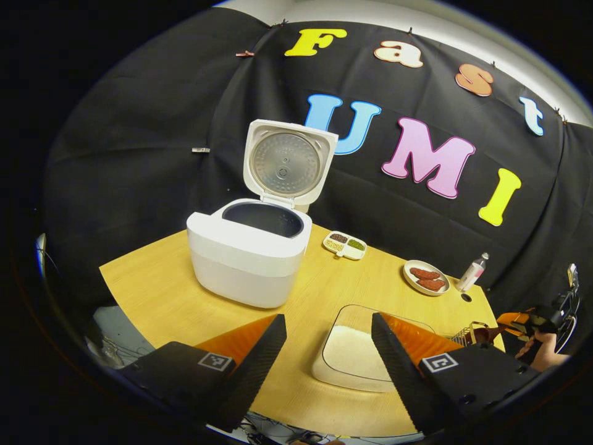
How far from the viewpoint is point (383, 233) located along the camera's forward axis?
799mm

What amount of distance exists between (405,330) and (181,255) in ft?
1.804

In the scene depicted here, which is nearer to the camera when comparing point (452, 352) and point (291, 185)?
point (452, 352)

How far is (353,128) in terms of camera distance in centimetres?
70.4

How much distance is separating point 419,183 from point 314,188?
0.469m

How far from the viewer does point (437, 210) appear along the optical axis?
66.6cm

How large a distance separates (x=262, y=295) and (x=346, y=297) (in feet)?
0.790

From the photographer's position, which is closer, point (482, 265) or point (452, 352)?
point (452, 352)

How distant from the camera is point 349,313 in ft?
1.199

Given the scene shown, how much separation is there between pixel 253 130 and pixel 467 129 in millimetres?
809

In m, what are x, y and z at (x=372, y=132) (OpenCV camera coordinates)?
(0.293, -0.418, 0.678)

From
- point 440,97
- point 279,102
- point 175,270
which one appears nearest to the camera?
point 175,270

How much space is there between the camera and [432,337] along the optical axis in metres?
0.082

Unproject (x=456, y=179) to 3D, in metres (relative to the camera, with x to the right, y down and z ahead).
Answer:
(0.638, -0.208, 0.586)

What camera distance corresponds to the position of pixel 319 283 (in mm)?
510

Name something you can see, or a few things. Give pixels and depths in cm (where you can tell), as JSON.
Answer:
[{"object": "wooden table", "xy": [153, 296]}, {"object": "white rice cooker", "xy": [248, 262], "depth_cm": 31.1}, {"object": "small sectioned dish", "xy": [345, 245], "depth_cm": 71.3}, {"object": "wire chopstick holder", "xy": [466, 334]}]

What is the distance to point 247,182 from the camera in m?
0.561

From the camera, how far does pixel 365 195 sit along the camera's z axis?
2.560ft
